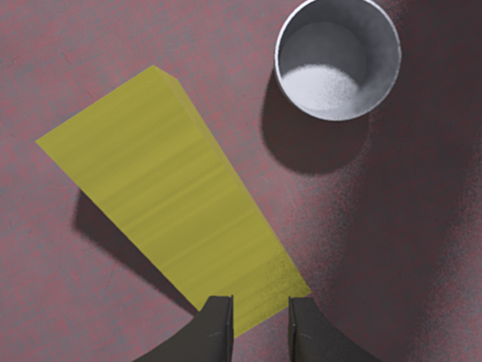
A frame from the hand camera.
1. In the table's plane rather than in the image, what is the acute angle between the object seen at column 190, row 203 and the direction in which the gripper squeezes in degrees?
58°
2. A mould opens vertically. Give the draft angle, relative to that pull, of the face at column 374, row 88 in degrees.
6°
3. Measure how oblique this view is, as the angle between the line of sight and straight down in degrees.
9°
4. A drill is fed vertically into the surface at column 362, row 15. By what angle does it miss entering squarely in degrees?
85°
